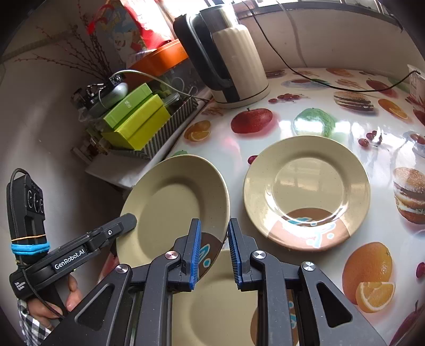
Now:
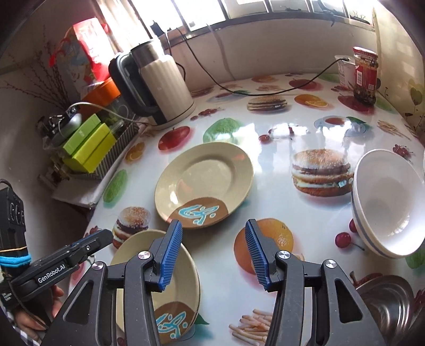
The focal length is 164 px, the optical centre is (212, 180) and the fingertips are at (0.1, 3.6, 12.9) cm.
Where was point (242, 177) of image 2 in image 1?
[357, 189]
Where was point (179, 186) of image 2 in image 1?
[277, 187]
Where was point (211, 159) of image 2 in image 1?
[316, 158]
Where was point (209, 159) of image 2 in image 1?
[313, 157]
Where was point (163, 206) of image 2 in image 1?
[256, 209]
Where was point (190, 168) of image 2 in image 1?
[289, 165]
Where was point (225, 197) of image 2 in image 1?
[341, 212]
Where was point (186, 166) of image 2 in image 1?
[284, 160]
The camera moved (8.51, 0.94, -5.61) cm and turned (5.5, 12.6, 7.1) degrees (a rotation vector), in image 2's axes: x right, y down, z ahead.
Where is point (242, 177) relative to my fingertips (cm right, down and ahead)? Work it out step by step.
Match in image 1: (357, 189)
Lens distortion: too large to triangulate
Estimated depth ≈ 20.7 cm
Right of the camera ≈ 3.9 cm
Down from the camera ≈ -0.5 cm
From the fingertips = (right, down, depth) - fingertips = (3.9, -0.5, 20.7) - (0.1, 3.6, 12.9) = (3.8, -4.1, 7.8) cm
If I closed now, would that point be between the fingertips? no
